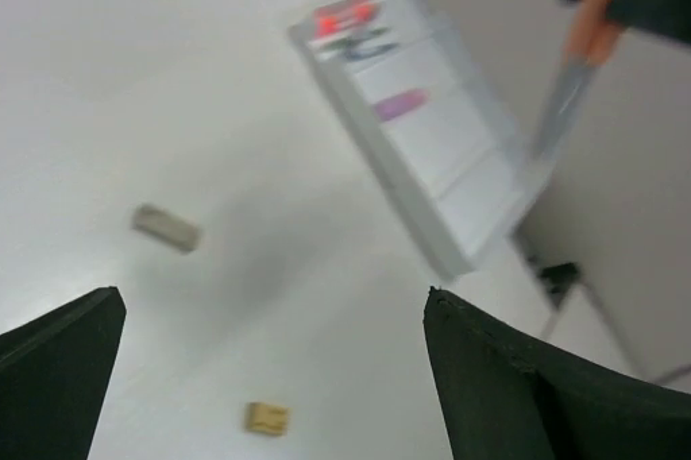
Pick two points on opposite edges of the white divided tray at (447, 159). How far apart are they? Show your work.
Actual span ≈ 32.8 cm
Opposite edges: (369, 24), (500, 238)
Apparent span = √((500 − 369)² + (238 − 24)²) = 251 px
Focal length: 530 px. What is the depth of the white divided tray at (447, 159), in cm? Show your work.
Depth = focal length × actual span ÷ apparent span = 530 × 32.8 ÷ 251 = 69.3 cm
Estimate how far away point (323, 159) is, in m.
0.58
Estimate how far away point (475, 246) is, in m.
0.67
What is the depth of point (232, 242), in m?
0.48
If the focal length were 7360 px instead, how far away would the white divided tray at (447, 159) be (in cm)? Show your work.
Depth = focal length × actual span ÷ apparent span = 7360 × 32.8 ÷ 251 = 961.8 cm
